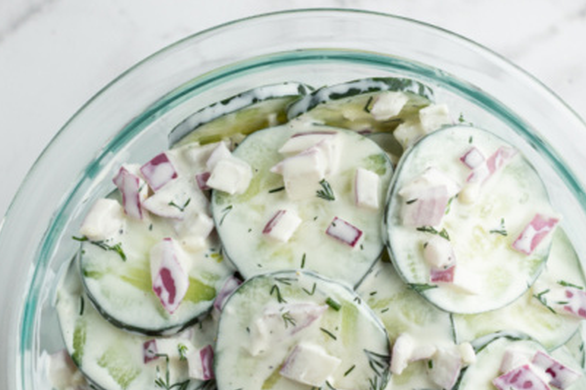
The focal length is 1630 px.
**Question:** Depth of the sliced cucumber at (469, 222) from the viewer? [m]
**Answer:** Around 0.447 m

**Question:** From where this photo was taken, how far away is the spot at pixel (481, 231)? [m]
**Answer:** Around 0.446 m

**Question:** Depth to the spot at pixel (364, 193), please. [m]
**Answer:** Around 0.442 m

**Question:** How far does the spot at pixel (224, 184) sit from the sliced cucumber at (469, 222)? [m]
**Answer:** Around 0.068 m

**Question:** distance from camera to the spot at pixel (224, 184)? [m]
**Answer:** Around 0.440 m

**Question:** Give me the direct distance from the spot at pixel (255, 304) to the spot at pixel (481, 231). [m]
**Answer:** Around 0.065 m

